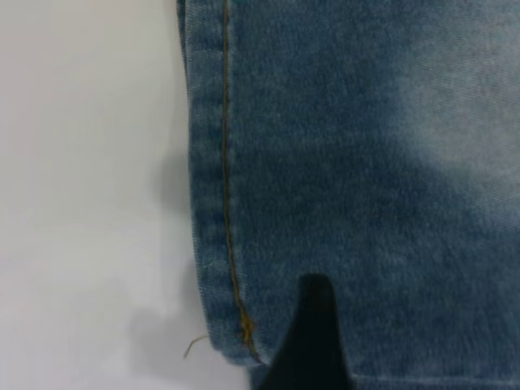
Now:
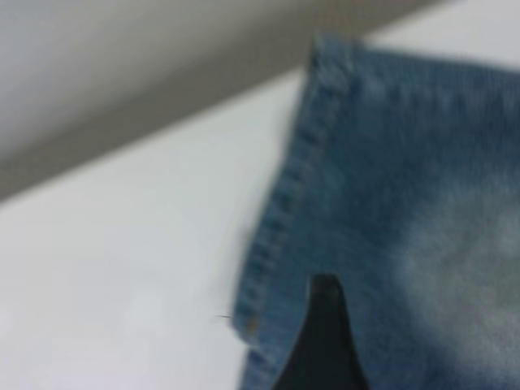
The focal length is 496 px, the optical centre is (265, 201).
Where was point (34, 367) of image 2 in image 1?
out of view
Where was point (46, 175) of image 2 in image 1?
out of view
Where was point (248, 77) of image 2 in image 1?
out of view
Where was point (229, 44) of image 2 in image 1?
out of view
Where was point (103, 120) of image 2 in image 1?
out of view
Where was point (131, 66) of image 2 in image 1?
out of view
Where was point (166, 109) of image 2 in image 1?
out of view
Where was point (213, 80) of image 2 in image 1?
out of view
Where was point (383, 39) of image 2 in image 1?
out of view
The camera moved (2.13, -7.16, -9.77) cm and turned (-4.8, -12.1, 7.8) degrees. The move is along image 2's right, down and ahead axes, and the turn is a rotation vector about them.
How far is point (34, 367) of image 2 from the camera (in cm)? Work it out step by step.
Match in image 1: out of view, so can't triangulate
Estimated depth ≈ 33.6 cm
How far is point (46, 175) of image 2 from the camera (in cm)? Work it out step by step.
Match in image 1: out of view, so can't triangulate
Estimated depth ≈ 33.0 cm
